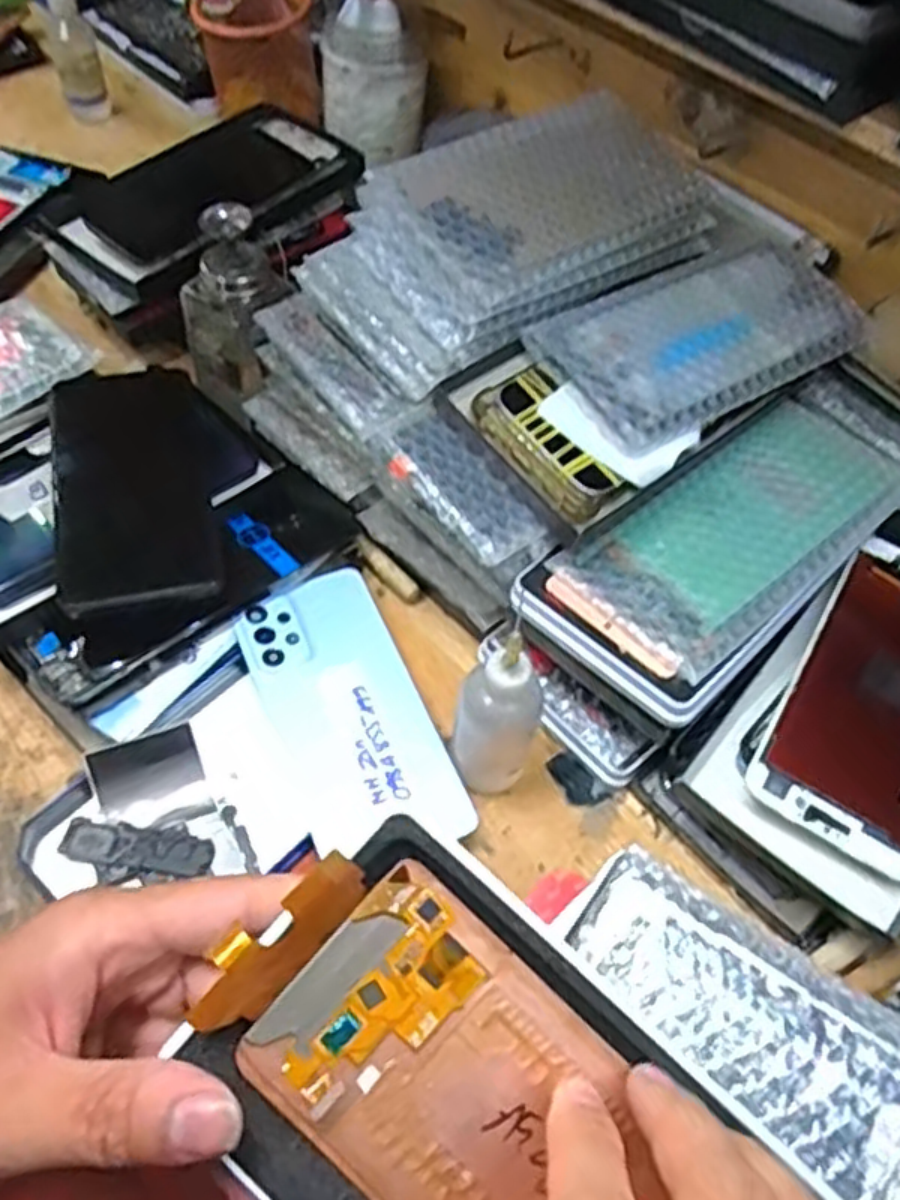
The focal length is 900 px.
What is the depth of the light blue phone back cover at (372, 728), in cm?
43.4
